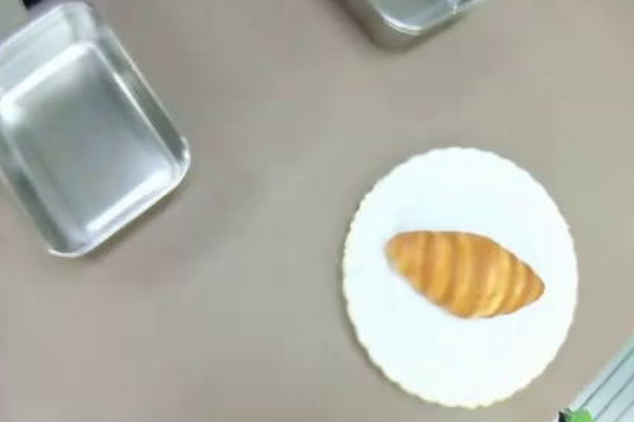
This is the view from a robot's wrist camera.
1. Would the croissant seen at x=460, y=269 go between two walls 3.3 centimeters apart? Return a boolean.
false
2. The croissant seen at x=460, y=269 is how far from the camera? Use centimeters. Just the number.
42
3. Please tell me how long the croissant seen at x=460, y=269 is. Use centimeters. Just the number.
12
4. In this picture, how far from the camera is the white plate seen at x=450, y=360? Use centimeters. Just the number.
45
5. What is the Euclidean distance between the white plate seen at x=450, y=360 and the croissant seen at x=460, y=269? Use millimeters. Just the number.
81
